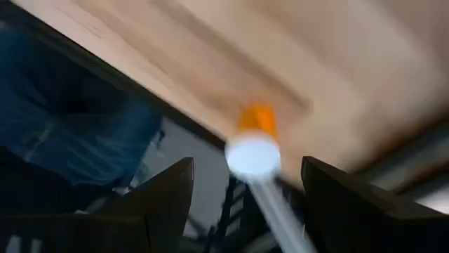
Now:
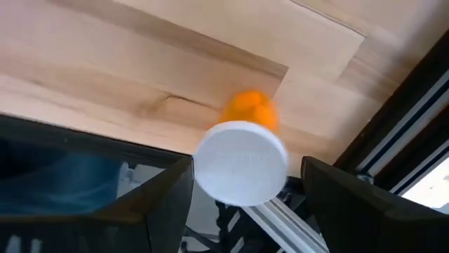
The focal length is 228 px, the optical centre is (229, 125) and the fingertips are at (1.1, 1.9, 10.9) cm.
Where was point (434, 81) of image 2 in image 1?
[417, 151]
